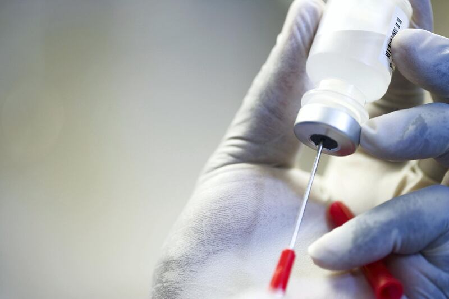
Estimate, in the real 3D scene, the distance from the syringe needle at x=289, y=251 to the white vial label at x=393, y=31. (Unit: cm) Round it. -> 8
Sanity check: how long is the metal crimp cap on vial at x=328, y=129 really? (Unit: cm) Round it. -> 2
